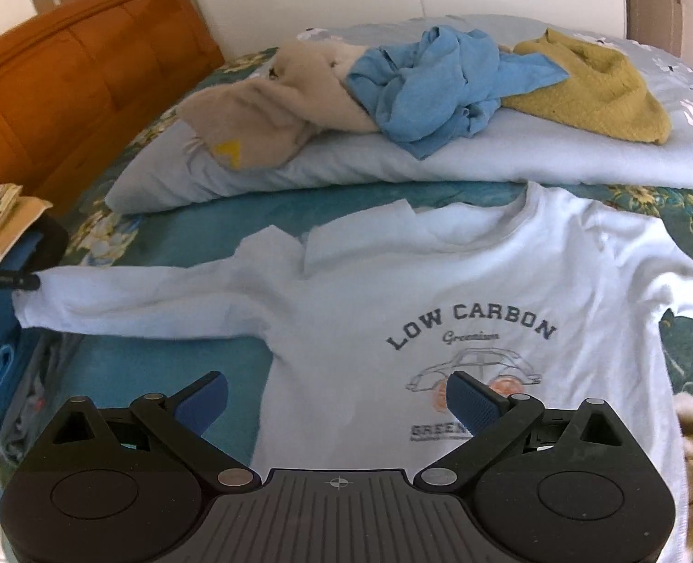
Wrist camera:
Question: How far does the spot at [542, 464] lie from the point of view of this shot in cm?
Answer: 5 cm

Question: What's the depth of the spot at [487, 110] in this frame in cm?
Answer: 33 cm

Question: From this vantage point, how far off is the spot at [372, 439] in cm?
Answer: 22 cm

